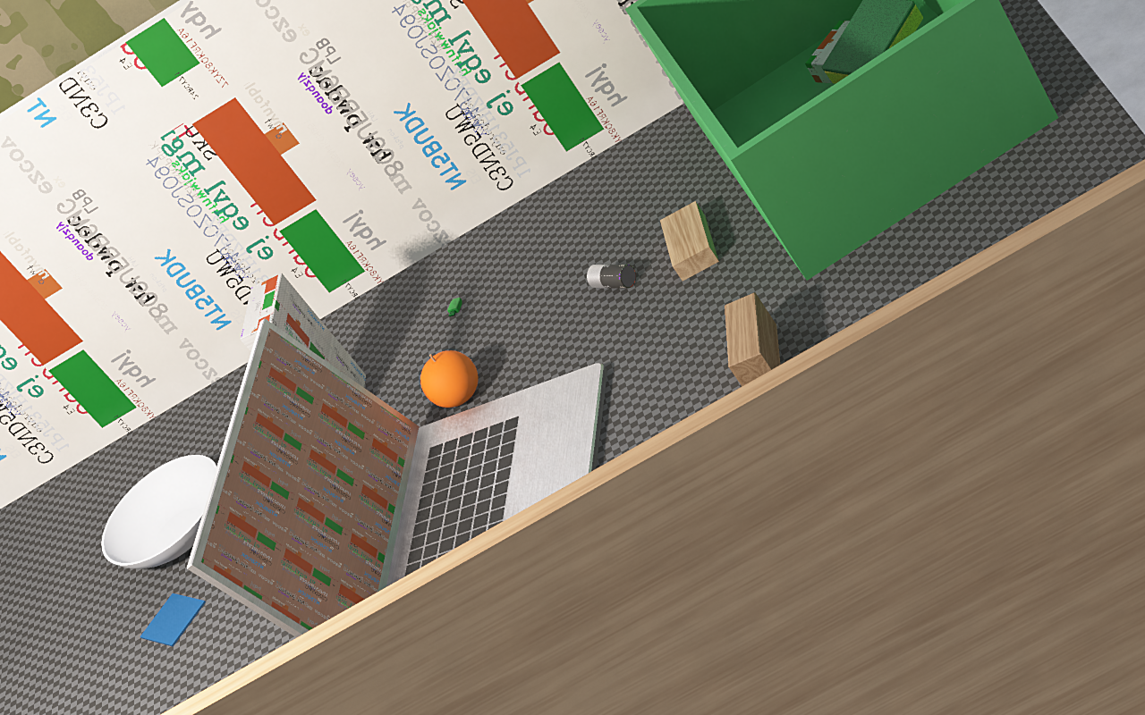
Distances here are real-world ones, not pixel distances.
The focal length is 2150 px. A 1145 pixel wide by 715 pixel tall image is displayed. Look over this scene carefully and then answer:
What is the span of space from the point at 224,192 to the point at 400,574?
2.069 ft

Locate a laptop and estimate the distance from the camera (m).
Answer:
(371, 480), 2.240 m

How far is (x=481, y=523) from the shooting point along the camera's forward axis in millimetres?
2161

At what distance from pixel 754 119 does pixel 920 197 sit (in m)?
0.33

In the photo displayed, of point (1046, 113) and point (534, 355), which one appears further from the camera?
point (534, 355)

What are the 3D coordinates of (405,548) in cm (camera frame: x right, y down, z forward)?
(-17.1, 19.6, 220.0)

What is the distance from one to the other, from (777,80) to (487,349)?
46.1cm

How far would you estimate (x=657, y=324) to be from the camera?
7.440ft

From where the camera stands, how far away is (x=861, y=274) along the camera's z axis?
7.040 feet

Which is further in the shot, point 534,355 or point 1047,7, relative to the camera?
point 1047,7

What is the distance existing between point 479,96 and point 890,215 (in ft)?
1.99

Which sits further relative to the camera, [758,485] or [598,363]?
[598,363]

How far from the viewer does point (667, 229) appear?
2.34 meters

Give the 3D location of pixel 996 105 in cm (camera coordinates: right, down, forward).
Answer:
(42.1, -25.1, 213.4)

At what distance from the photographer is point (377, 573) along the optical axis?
217.2cm

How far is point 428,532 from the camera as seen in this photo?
2199 mm

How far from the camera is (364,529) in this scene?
2.19 metres

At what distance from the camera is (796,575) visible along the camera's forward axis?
65.69 inches
